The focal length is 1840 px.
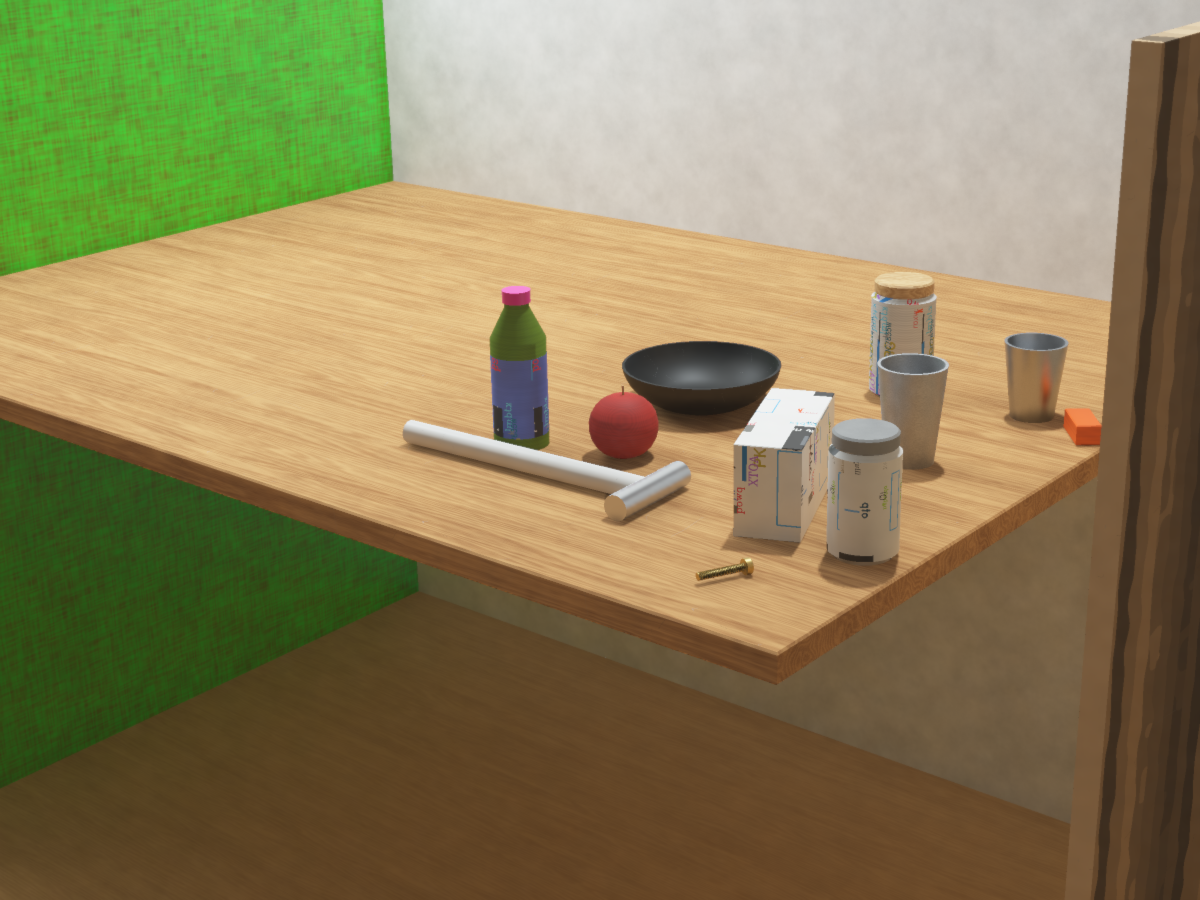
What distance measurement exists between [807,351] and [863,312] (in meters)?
0.189

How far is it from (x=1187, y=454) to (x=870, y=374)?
2.581 feet

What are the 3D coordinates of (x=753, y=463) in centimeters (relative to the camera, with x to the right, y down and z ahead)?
(14.1, 1.2, 168.4)

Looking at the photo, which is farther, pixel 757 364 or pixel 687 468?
pixel 757 364

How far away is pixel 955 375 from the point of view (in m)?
2.152

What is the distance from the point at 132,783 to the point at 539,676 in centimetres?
71.1

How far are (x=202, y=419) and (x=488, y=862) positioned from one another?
2.962 feet

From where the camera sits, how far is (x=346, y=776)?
288.0 cm

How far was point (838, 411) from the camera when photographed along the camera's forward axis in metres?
2.041

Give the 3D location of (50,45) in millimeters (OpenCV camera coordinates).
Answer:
(-797, -587, 2664)

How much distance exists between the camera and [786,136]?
2.687 m

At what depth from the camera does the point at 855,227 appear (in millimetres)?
2655

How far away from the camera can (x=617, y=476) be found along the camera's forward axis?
5.916 feet

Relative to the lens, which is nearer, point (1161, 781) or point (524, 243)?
point (1161, 781)

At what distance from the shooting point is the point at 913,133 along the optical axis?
2.550 meters

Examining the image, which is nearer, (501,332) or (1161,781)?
(1161,781)

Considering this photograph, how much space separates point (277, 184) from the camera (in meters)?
3.047
